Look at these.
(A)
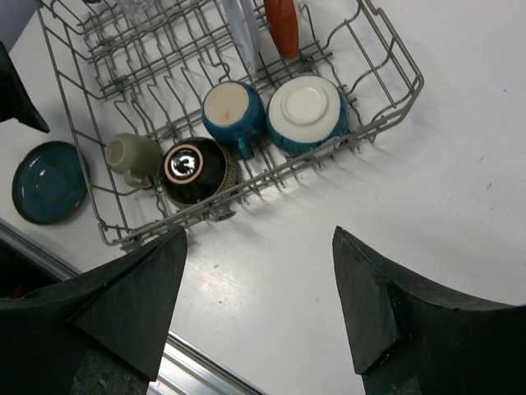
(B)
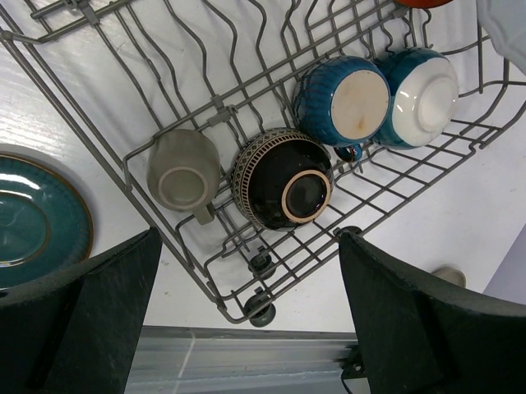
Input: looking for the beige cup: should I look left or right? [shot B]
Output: Left.
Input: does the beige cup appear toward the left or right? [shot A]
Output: Left.
